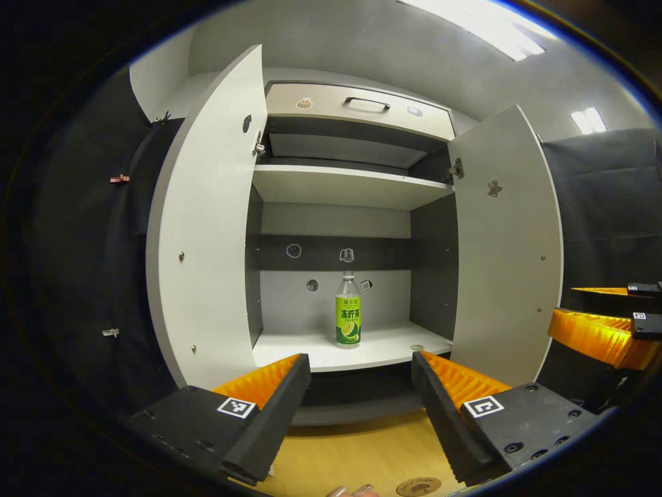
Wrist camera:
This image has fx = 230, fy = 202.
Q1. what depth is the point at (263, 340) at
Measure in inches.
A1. approx. 21.3 in

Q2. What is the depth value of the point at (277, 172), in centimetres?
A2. approx. 43.5 cm

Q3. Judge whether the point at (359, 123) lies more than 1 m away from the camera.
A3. nope

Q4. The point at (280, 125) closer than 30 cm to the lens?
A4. nope

